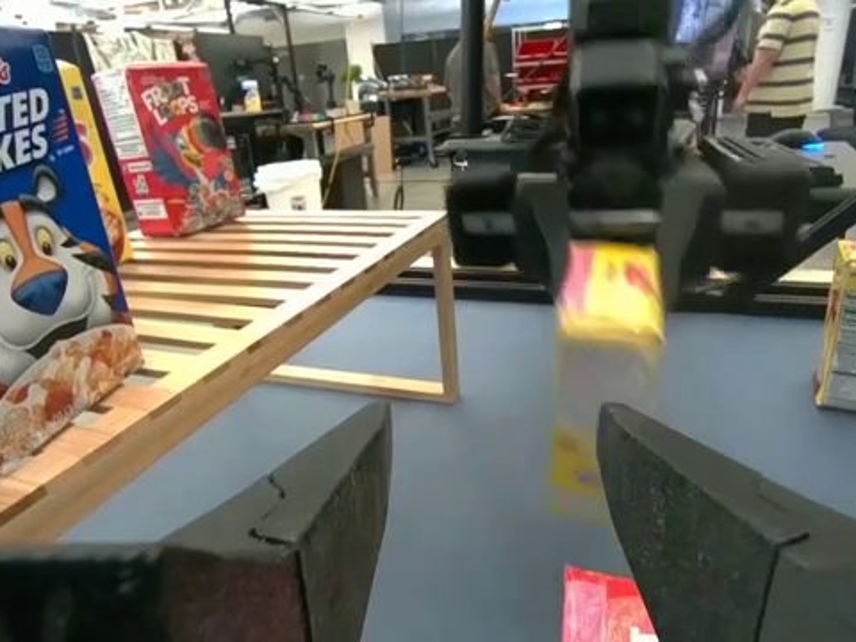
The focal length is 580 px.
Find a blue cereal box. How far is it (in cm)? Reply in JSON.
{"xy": [4, 348], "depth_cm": 16.5}
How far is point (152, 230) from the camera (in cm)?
43.8
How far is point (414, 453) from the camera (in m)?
0.449
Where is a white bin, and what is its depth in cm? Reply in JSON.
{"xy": [286, 179], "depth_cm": 386.7}
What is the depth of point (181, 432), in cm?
20.9
